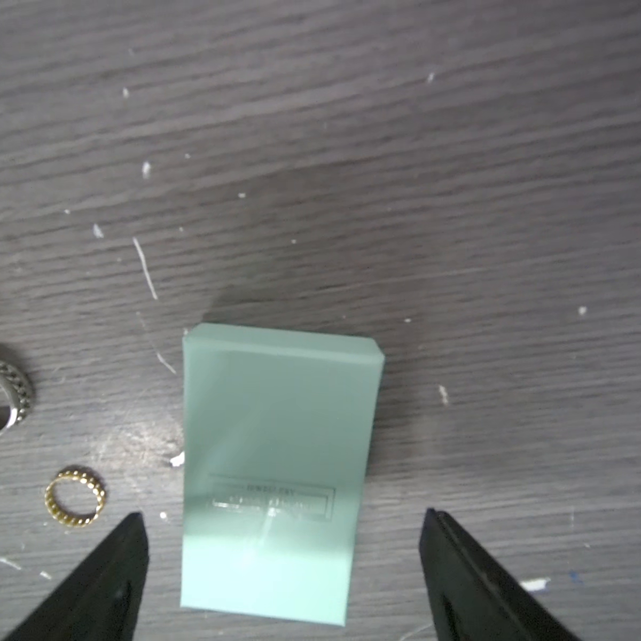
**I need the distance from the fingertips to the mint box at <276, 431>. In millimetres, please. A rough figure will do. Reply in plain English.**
Distance from the fingertips to the mint box at <276, 431>: 25 mm.

